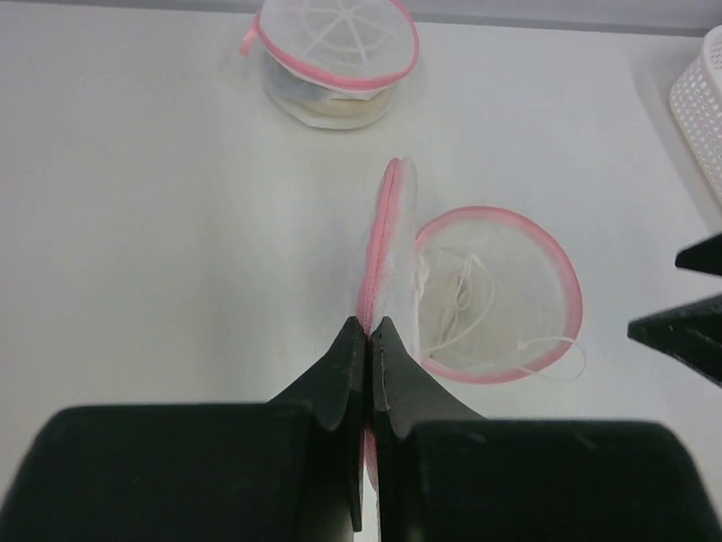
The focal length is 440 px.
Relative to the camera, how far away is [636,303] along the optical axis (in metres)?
0.53

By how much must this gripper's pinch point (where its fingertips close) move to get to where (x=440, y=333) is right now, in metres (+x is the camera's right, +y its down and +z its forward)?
(0.070, 0.041, 0.278)

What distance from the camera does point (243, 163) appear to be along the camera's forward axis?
1.586 ft

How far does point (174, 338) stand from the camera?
415 millimetres

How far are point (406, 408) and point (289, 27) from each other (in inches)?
17.73

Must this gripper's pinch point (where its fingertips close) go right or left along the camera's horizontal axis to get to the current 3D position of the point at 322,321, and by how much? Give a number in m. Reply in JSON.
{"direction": "left", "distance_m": 0.046}

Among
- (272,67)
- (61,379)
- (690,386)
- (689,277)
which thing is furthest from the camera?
(689,277)

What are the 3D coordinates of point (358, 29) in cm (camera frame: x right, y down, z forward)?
(-0.9, -24.2, 43.9)

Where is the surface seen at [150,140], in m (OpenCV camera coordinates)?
(-0.232, -0.141, 0.470)

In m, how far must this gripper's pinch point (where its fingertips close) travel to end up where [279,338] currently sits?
0.30

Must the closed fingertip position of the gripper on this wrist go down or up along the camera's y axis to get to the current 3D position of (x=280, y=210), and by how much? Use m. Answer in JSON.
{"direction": "up", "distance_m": 0.085}

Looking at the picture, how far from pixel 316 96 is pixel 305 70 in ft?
0.10

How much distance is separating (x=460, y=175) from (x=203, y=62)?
332 mm

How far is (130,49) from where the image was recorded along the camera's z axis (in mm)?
498

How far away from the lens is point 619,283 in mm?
532

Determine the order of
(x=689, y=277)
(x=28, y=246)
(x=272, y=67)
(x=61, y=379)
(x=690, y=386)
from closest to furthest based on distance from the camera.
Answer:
(x=61, y=379) → (x=28, y=246) → (x=272, y=67) → (x=690, y=386) → (x=689, y=277)

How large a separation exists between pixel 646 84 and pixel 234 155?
60.9 centimetres

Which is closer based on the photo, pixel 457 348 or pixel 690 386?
pixel 457 348

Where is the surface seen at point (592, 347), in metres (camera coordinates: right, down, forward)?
(0.258, 0.086, 0.499)

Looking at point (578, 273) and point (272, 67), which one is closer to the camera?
point (272, 67)

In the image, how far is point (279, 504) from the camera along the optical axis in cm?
3.2

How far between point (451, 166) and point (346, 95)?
0.17 meters

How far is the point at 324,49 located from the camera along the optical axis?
0.43m

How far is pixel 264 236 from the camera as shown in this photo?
46.3cm

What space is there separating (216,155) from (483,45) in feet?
1.31

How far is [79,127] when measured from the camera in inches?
18.06

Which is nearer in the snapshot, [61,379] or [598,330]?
[61,379]
